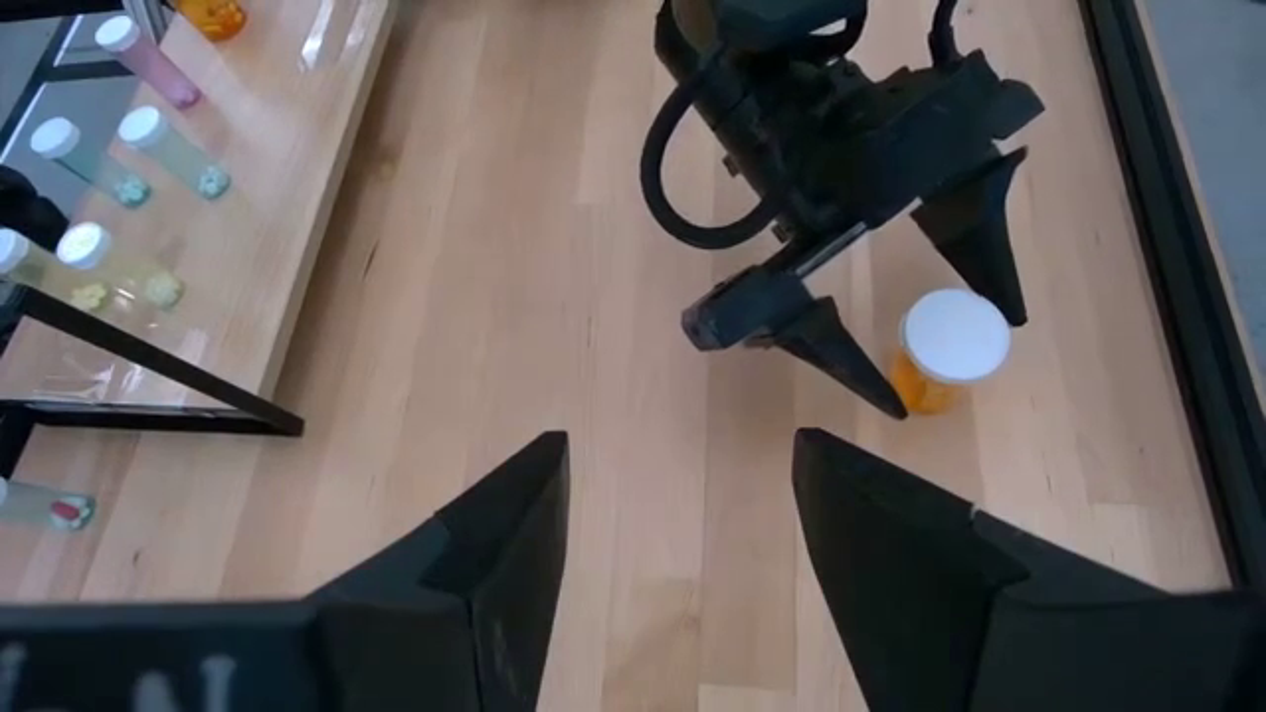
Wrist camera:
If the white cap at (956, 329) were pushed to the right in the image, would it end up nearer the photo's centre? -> no
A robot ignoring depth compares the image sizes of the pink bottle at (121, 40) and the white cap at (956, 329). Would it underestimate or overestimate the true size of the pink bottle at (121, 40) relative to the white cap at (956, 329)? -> underestimate
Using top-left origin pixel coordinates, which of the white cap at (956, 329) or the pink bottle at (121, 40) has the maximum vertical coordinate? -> the white cap
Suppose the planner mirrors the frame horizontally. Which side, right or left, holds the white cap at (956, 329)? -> left
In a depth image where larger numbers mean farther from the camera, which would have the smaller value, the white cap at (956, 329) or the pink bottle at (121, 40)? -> the white cap
